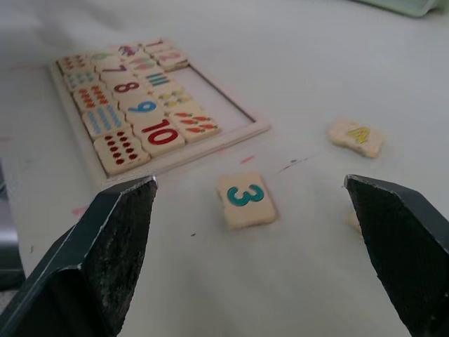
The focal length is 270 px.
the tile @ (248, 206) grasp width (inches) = 1.1
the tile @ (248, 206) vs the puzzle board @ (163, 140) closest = tile
